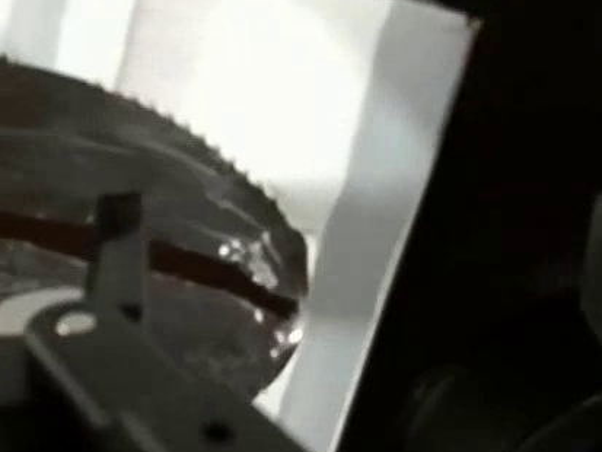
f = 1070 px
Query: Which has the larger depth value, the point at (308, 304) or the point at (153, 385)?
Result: The point at (308, 304).
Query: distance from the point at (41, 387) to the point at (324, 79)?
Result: Approx. 0.068 m.
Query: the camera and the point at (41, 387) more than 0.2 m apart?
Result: Nope.
